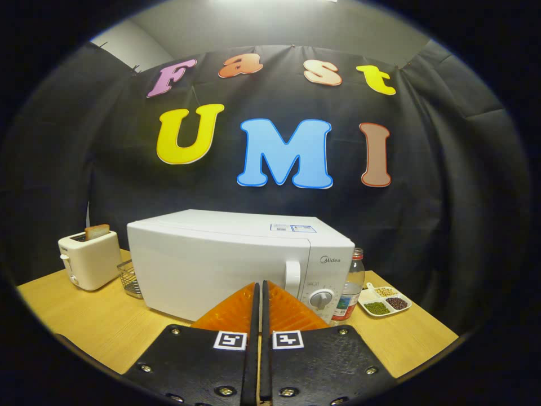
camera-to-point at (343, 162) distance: 59.6 cm
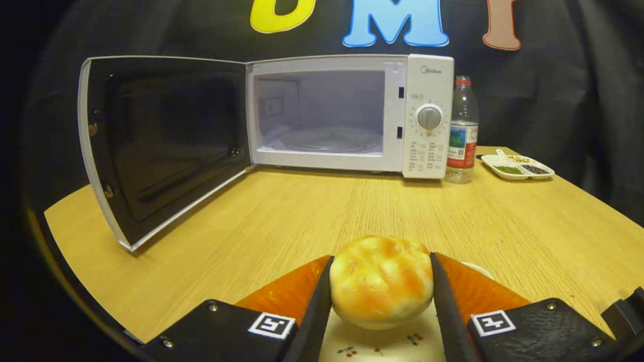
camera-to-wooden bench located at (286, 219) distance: 32.9 cm
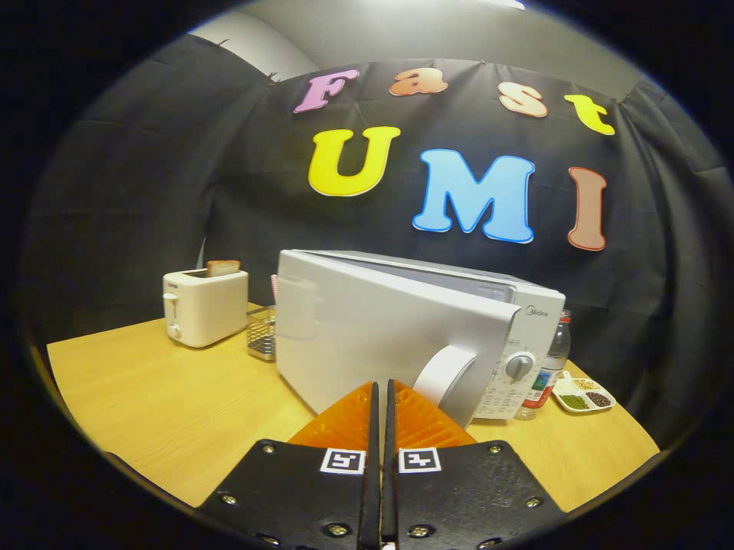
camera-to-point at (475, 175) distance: 57.8 cm
